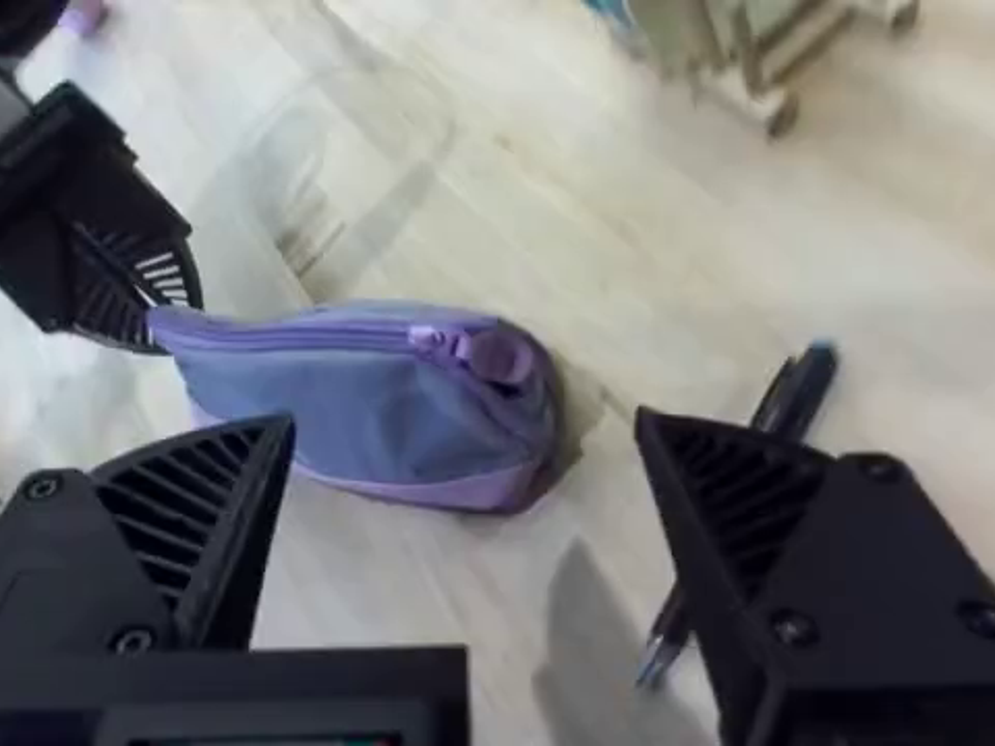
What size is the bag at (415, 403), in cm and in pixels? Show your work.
Actual size ≈ 17.5 cm
Edges: (185, 381), (558, 418)
Size in pixels = √((558 - 185)² + (418 - 381)²) = 375 px
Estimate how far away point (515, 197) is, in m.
0.407
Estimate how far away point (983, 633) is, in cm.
10.6
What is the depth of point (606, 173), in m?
0.383
